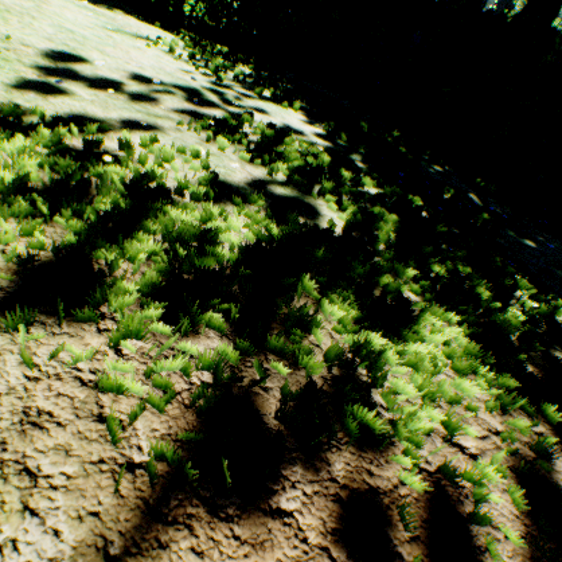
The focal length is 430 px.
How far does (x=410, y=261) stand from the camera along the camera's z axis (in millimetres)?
3087

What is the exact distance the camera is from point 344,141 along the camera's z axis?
5735mm

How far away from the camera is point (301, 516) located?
4.25 ft

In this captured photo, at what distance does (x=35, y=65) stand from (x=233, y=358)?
358 cm

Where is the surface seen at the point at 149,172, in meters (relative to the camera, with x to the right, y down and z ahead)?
(-0.81, -0.65, 2.65)

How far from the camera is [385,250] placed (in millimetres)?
3205

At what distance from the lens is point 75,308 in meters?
1.62

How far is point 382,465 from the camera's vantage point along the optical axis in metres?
1.61

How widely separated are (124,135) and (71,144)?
38 centimetres

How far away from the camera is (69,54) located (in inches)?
170

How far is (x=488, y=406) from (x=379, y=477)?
0.83 metres

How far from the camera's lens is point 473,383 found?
7.21 ft

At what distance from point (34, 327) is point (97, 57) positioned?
4.09 m

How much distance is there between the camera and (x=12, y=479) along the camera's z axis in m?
1.03

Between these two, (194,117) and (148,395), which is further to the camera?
(194,117)

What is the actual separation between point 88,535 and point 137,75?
4.58 meters

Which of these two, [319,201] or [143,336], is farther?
[319,201]

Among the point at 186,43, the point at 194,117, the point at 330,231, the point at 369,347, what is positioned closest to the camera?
the point at 369,347

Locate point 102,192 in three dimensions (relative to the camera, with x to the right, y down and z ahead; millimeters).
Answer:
(-966, -465, 2306)

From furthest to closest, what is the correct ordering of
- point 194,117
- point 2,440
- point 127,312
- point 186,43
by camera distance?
point 186,43 > point 194,117 > point 127,312 > point 2,440

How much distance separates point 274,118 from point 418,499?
15.5 ft

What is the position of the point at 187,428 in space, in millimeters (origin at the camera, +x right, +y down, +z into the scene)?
(-319, 502, 1387)

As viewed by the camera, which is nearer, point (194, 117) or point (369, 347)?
point (369, 347)
